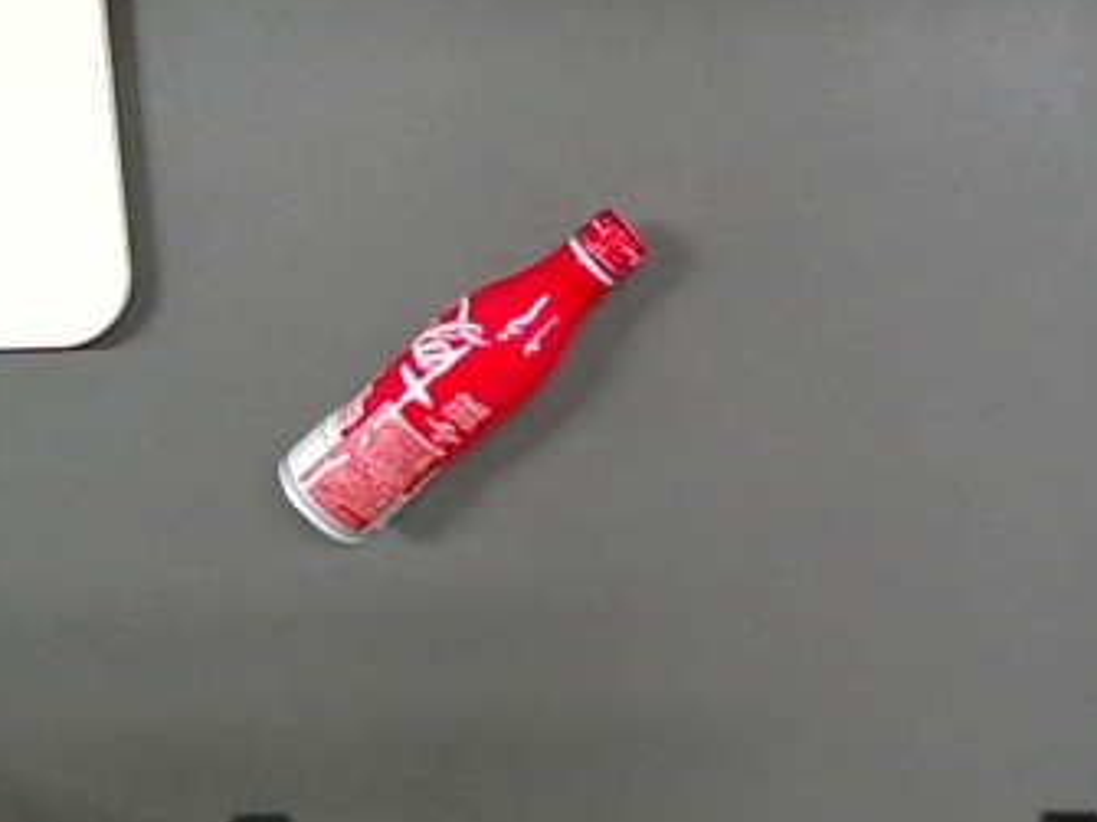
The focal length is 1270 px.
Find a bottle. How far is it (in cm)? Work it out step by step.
Pixel: (479, 361)
Edges: (304, 516), (628, 229)
Size in the image = √((628 - 304)² + (516 - 229)²) = 433 px
Real size ≈ 18.7 cm
Depth = focal length × real size / size in the image = 1270 × 18.7 / 433 = 54.8 cm
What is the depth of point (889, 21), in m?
0.563
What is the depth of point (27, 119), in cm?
58.6
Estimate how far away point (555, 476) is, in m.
0.593
